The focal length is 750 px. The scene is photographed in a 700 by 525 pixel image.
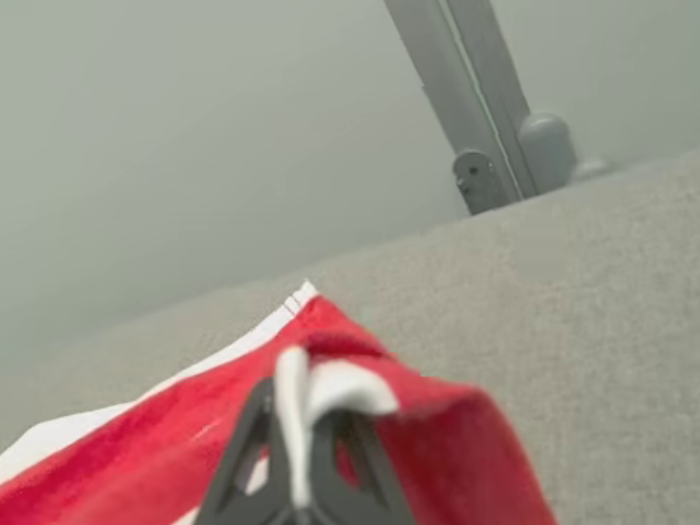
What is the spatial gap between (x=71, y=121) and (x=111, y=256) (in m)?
0.16

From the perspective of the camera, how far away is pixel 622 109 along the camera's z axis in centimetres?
59.1

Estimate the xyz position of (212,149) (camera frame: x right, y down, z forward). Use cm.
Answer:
(-12.2, -9.8, 65.2)

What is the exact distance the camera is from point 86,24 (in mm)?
590

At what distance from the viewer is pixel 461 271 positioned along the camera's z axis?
31.9 cm

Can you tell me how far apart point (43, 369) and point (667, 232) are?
1.134 feet

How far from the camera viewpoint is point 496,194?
654 mm

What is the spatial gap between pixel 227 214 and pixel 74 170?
149mm

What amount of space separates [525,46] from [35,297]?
0.57m

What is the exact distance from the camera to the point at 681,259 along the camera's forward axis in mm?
267

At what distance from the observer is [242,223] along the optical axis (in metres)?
0.70

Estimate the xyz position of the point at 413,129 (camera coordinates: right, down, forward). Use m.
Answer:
(0.049, -0.106, 0.619)

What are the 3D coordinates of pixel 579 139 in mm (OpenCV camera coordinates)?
(176, -94, 613)

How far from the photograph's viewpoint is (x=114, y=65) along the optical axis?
61.1cm

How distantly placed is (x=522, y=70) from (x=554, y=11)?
4.7 centimetres

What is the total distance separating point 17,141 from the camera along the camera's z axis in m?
0.67

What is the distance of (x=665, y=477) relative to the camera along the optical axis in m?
0.20

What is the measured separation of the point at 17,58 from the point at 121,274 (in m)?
0.24
